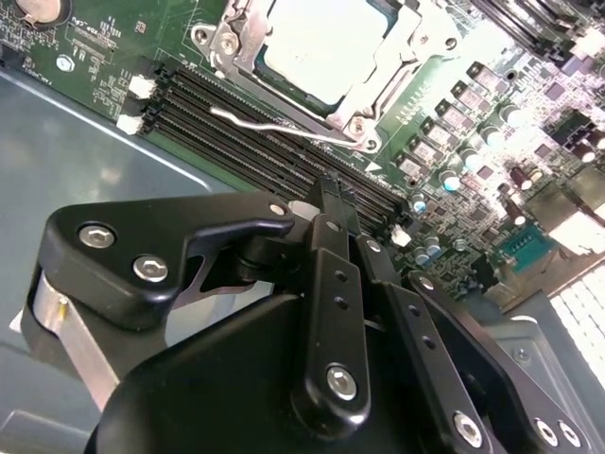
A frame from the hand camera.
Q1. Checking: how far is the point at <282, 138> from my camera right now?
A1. 190 millimetres.

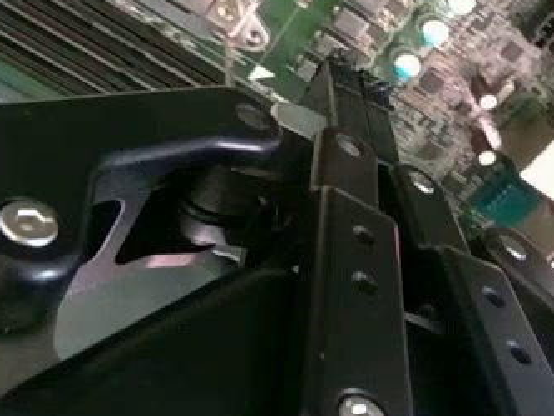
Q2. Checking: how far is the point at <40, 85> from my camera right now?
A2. 225 millimetres.

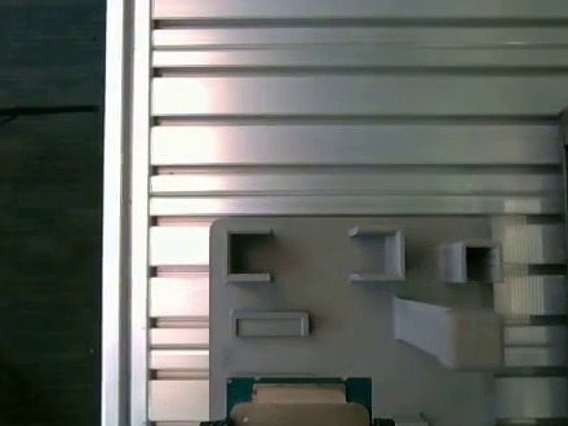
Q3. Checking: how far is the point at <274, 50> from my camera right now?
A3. 419 millimetres.

